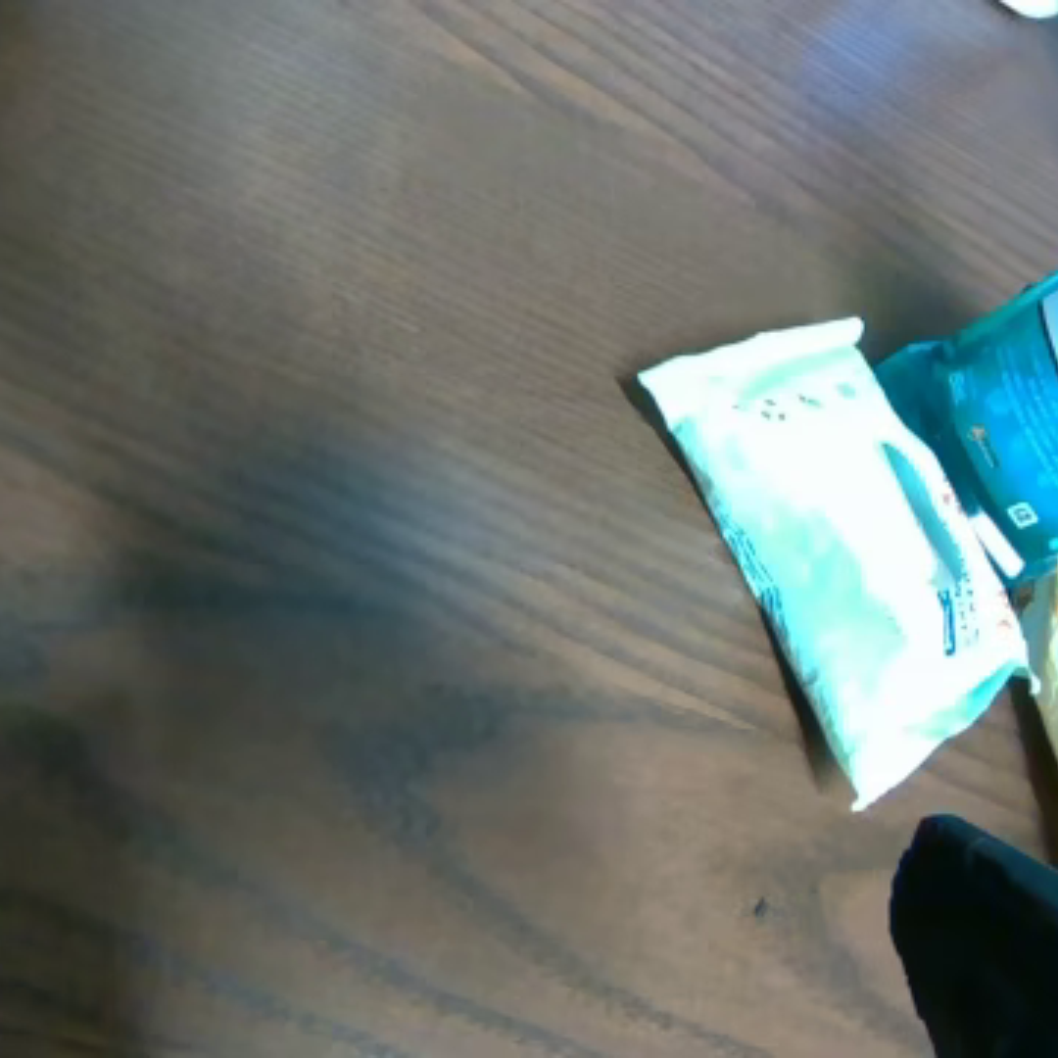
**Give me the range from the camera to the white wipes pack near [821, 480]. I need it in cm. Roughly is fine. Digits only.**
24

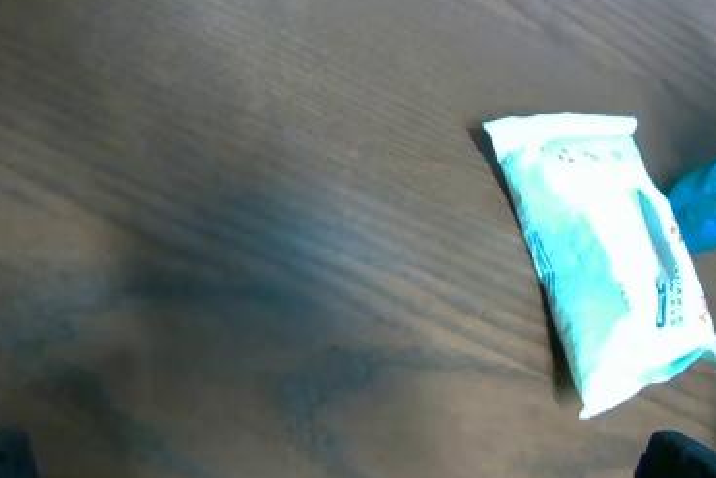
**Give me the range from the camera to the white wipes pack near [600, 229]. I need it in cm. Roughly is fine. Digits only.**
24

